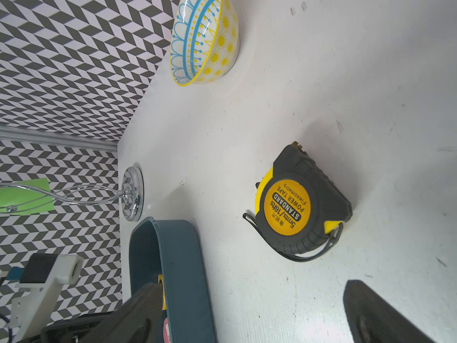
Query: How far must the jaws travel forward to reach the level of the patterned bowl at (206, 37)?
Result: 26.1 centimeters
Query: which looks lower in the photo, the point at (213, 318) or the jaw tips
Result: the point at (213, 318)
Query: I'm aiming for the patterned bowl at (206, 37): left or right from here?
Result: left
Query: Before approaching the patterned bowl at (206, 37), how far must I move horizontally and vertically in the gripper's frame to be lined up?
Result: 4.8 centimeters to the left, 13.4 centimeters up
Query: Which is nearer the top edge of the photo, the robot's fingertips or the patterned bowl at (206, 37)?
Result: the patterned bowl at (206, 37)
